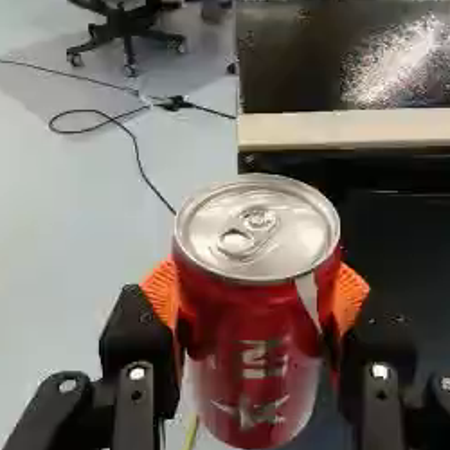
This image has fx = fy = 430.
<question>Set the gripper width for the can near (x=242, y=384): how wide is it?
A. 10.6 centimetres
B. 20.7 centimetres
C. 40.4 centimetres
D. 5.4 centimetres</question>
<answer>D.</answer>
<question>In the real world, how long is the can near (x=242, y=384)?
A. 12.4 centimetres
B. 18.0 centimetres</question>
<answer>A.</answer>
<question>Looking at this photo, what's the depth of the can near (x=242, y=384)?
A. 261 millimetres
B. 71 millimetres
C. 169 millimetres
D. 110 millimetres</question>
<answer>C.</answer>
